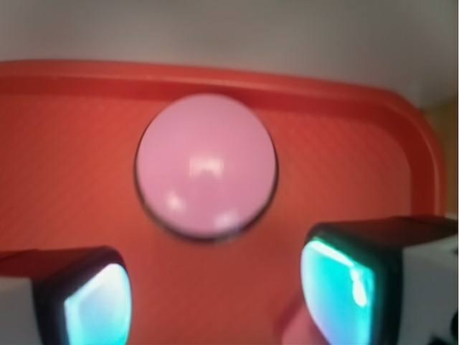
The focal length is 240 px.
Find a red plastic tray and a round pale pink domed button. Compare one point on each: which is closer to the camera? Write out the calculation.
Red plastic tray: pixel (359, 156), depth ~ 15.8 cm
Round pale pink domed button: pixel (206, 165), depth ~ 11.8 cm
Comparison: 11.8 < 15.8
Answer: round pale pink domed button
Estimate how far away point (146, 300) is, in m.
0.144
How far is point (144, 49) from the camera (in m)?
0.135
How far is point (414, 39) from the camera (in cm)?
10.8
